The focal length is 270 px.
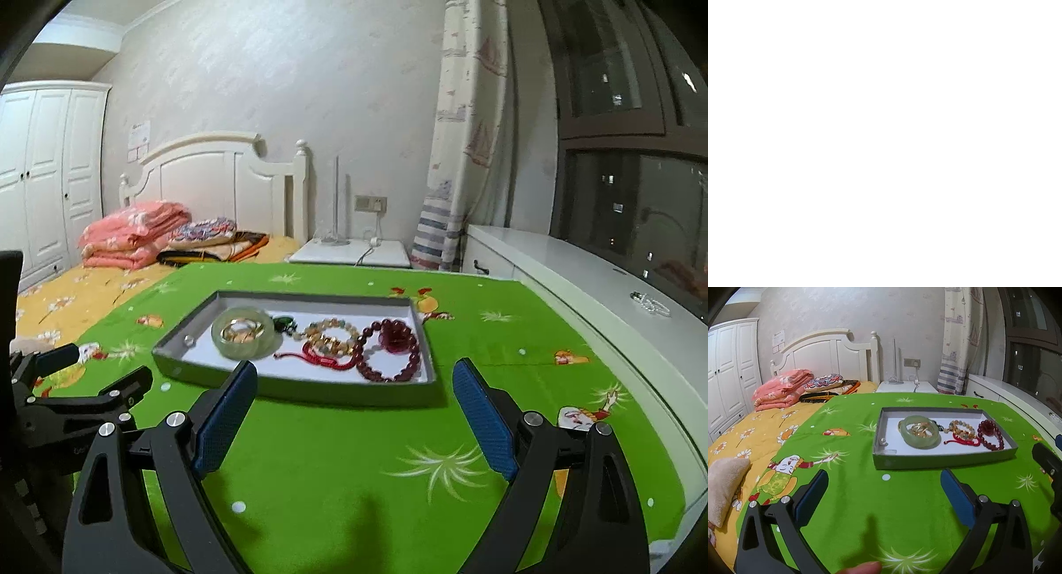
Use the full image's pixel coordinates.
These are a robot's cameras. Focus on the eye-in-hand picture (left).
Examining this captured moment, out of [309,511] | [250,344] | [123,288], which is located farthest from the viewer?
[123,288]

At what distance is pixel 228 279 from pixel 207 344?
9.25 inches

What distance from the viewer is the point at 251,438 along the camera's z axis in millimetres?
192

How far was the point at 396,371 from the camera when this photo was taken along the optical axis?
28.0cm

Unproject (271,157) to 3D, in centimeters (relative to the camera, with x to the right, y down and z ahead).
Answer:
(-49.0, -78.2, 138.7)

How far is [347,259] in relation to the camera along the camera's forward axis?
1.175 m

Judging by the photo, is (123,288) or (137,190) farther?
(137,190)

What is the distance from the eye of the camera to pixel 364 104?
1.243m

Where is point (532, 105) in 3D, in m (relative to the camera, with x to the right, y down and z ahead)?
(0.721, -0.761, 0.738)

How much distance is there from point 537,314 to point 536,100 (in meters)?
0.988

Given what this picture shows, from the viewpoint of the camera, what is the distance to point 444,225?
3.673 ft

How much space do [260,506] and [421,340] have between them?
0.232 metres

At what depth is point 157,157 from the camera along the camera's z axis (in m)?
1.345

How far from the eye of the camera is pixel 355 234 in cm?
153.5

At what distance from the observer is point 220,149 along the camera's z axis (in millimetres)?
1335

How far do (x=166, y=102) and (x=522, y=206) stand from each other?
7.499ft

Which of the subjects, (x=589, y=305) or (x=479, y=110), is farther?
(x=479, y=110)
